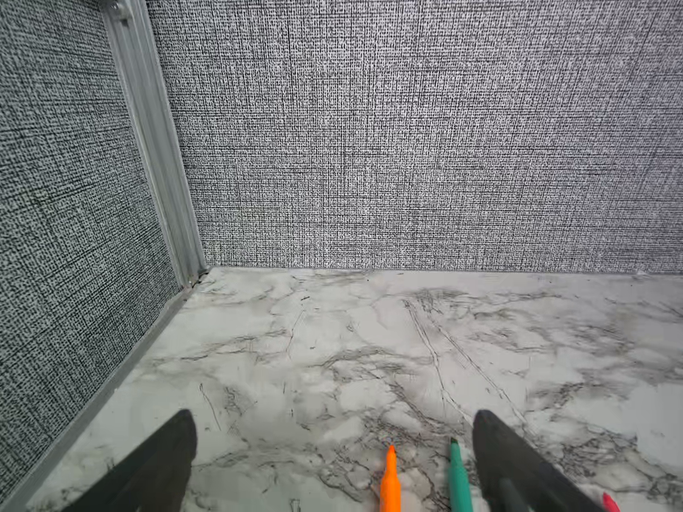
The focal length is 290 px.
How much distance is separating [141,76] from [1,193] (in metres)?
0.233

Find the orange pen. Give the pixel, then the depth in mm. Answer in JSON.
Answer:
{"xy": [391, 478], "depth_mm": 219}

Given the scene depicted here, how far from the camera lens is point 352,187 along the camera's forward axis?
504 mm

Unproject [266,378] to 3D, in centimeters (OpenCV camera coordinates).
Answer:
(-8.2, 12.5, 30.6)

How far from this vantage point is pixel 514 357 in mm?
341

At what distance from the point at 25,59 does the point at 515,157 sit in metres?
0.631

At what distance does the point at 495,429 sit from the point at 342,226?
1.519 feet

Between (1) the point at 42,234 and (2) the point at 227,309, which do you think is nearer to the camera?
(1) the point at 42,234

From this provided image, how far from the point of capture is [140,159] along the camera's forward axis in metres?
0.432

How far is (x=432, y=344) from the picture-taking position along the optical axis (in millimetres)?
356

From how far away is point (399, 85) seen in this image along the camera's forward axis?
44.2cm

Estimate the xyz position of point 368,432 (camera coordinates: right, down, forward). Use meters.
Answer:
(0.024, 0.152, 0.261)

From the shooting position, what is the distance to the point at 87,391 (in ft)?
1.110

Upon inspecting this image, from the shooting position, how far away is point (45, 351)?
11.44 inches

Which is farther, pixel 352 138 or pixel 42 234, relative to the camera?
pixel 352 138

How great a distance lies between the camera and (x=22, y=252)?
10.65 inches

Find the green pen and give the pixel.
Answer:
[458,478]

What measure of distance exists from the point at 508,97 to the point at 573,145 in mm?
134

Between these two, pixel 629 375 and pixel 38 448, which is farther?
pixel 629 375
